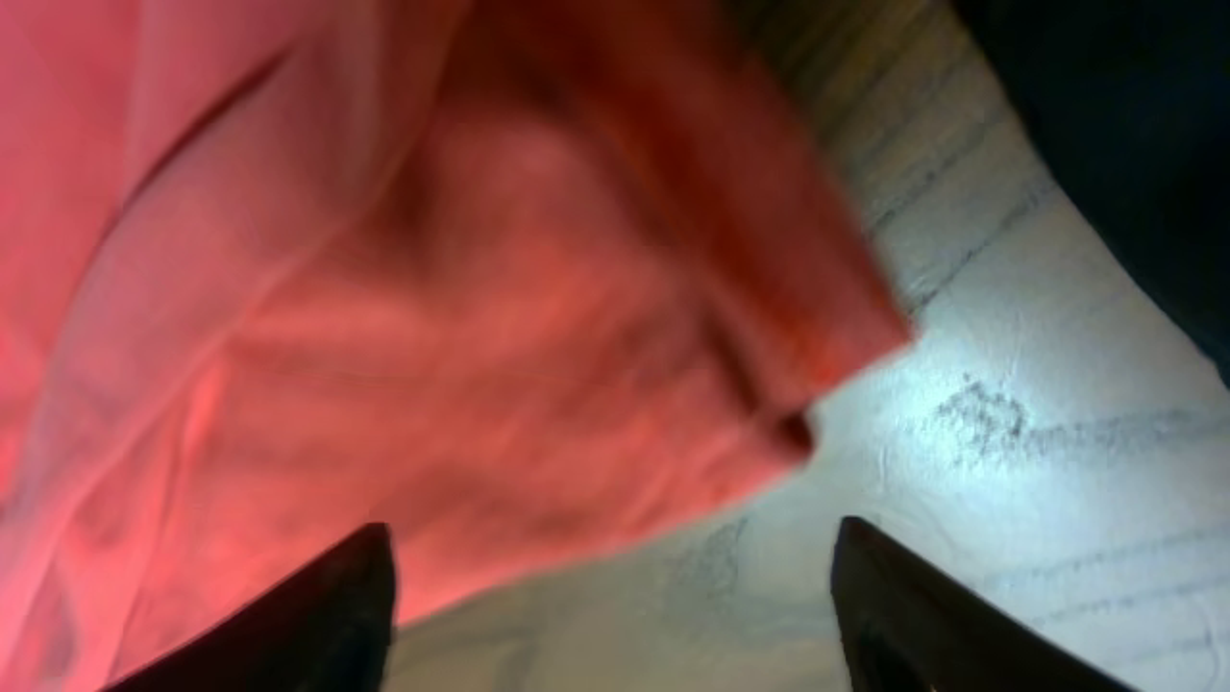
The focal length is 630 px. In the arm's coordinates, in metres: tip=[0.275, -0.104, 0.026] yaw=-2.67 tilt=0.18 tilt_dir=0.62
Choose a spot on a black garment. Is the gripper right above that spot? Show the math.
Black garment: at (1111, 66)
Going straight down, the gripper lands at: (641, 435)
Offset right in the image ≈ 0.061 m
Offset up in the image ≈ 0.070 m
Image right, in the arm's axes = (cos(yaw), sin(yaw)) = (cos(-2.67), sin(-2.67)) = (-0.891, -0.454)
Image up, in the arm's axes = (-sin(yaw), cos(yaw)) = (0.454, -0.891)
Move = offset right × image right + offset up × image up = 0.061 × (-0.891, -0.454) + 0.070 × (0.454, -0.891) = (-0.023, -0.090) m
Goal = tip + move = (0.275, -0.104) + (-0.023, -0.090) = (0.252, -0.194) m
Length of the move = √((-0.023)² + (-0.090)²) = 0.093 m
Lined up (within 0.02 m)? 0.093 ≥ 0.02, so no
